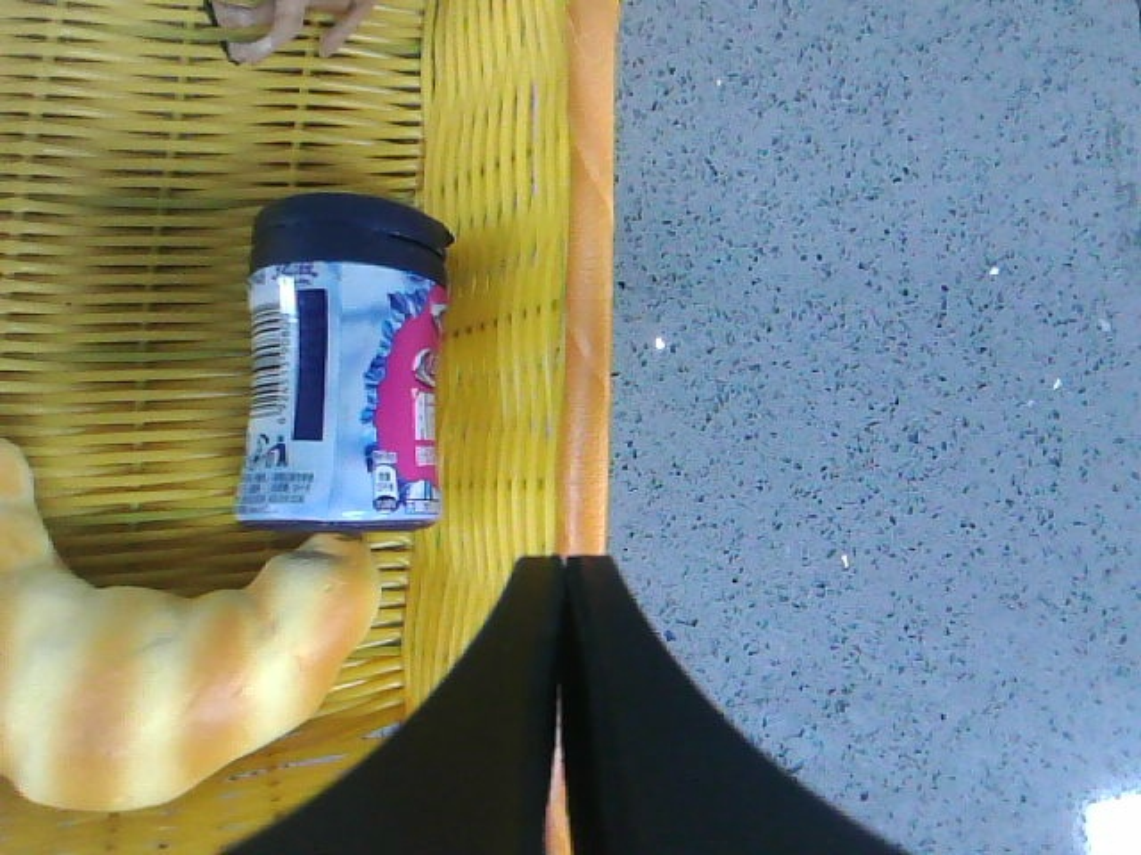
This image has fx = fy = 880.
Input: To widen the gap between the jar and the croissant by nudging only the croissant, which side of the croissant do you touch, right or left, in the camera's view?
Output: right
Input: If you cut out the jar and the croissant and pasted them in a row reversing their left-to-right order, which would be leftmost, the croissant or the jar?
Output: the jar
